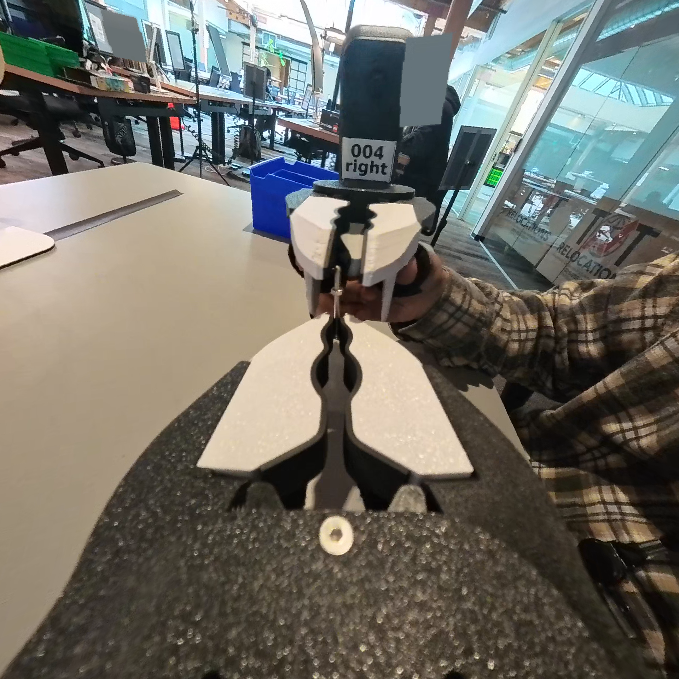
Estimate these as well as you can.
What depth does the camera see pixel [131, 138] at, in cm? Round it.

269

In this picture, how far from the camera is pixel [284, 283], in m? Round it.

0.42

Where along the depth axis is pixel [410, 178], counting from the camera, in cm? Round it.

176

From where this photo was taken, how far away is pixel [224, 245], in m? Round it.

0.47

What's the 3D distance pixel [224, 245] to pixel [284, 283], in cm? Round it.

14

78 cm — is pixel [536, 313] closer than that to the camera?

yes

